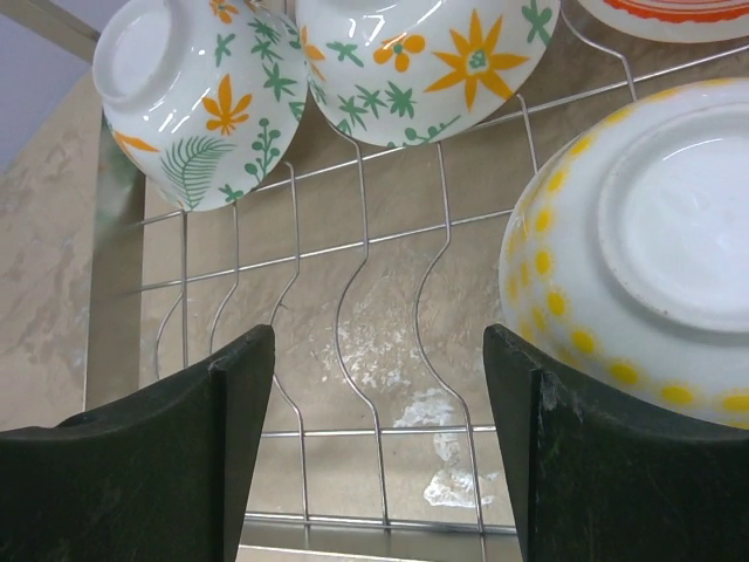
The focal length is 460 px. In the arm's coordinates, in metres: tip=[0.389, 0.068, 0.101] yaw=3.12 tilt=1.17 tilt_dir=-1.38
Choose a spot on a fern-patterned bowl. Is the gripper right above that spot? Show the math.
Fern-patterned bowl: at (201, 79)
Going straight down, the gripper lands at: (460, 355)
Error right in the picture ≈ -0.083 m
Error up in the picture ≈ 0.117 m
Picture right, in the arm's axes = (cos(yaw), sin(yaw)) = (cos(3.12), sin(3.12)) = (-1.000, 0.022)
Picture up, in the arm's axes = (-sin(yaw), cos(yaw)) = (-0.022, -1.000)
Move = error right × picture right + error up × picture up = -0.083 × (-1.000, 0.022) + 0.117 × (-0.022, -1.000) = (0.080, -0.119) m
Goal = tip + move = (0.389, 0.068) + (0.080, -0.119) = (0.469, -0.051) m
Length of the move = √(0.080² + (-0.119)²) = 0.143 m
Lined up (within 0.02 m)? 0.143 ≥ 0.02, so no
